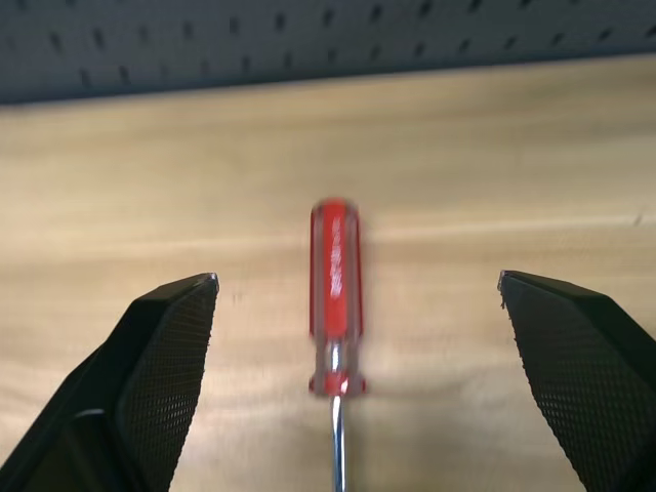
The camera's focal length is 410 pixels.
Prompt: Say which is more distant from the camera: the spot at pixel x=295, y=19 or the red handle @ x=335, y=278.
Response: the spot at pixel x=295, y=19

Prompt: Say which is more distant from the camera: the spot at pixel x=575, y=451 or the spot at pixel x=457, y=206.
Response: the spot at pixel x=457, y=206

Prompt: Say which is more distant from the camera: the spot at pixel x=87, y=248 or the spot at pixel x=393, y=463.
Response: the spot at pixel x=87, y=248

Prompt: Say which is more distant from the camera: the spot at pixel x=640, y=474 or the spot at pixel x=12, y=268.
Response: the spot at pixel x=12, y=268

